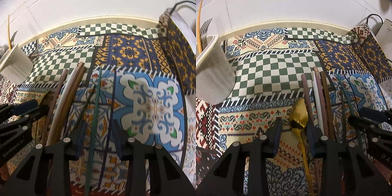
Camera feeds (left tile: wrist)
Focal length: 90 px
Depth of the dark blue stick at <111, 114> from the viewer?

The camera is 129 millimetres from the dark blue stick at <111, 114>.

Let me check the distance from the dark blue stick at <111, 114> to the green stick at <95, 117>.

Estimated: 23 millimetres.

Tell me the distance between pixel <29, 92> and pixel <62, 53>.

Straight line: 124 millimetres.

Let me know the depth of the green stick at <95, 117>.

131 millimetres or so.

So which is further, pixel <45, 42> or pixel <62, 53>?

Pixel <45, 42> is farther.

